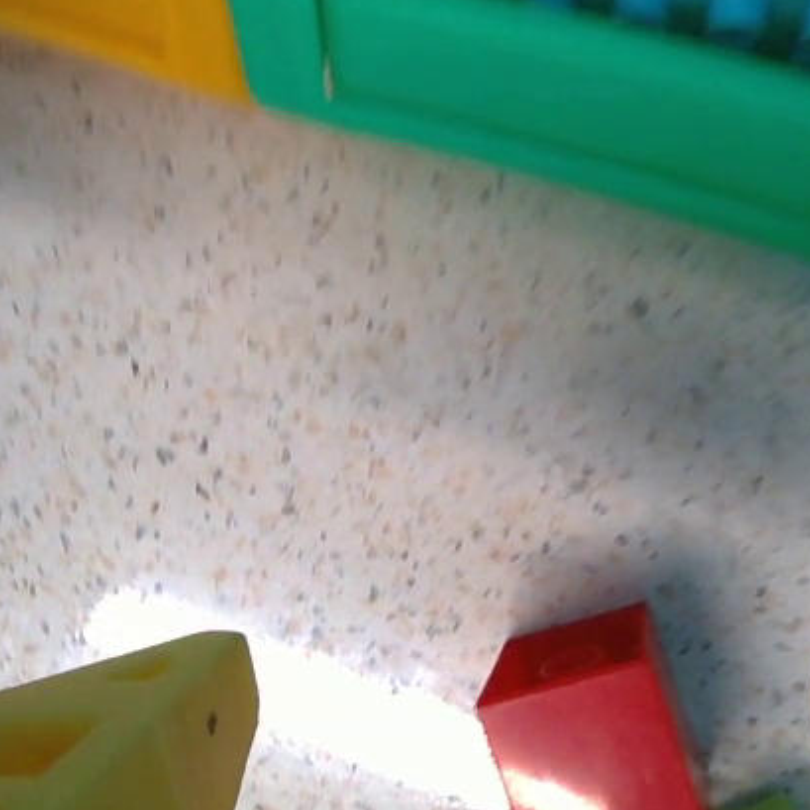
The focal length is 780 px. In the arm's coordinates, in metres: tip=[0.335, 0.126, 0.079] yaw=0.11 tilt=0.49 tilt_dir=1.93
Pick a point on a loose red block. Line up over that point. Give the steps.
Loose red block: pixel (595, 741)
Going straight down, the gripper lands at: (575, 552)
Offset right in the picture: about 0.005 m
Offset up in the picture: about -0.025 m
Picture right, in the arm's axes = (cos(yaw), sin(yaw)) = (cos(0.11), sin(0.11)) = (0.994, 0.110)
Picture up, in the arm's axes = (-sin(yaw), cos(yaw)) = (-0.110, 0.994)
Move = offset right * picture right + offset up * picture up = 0.005 * (0.994, 0.110) + (-0.025) * (-0.110, 0.994) = (0.008, -0.024) m
Target = tip + move = (0.335, 0.126) + (0.008, -0.024) = (0.343, 0.102) m
Distance to move = sqrt(0.008^2 + (-0.024)^2) = 0.025 m
Lined up to begin with (within 0.02 m)? 0.025 >= 0.02, so no
